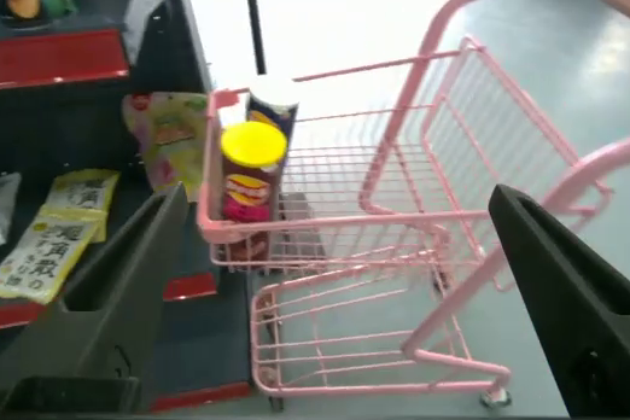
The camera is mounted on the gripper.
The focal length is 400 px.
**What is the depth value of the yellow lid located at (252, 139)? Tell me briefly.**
About 41.8 cm.

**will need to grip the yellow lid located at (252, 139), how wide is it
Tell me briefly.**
6.7 cm, roughly.

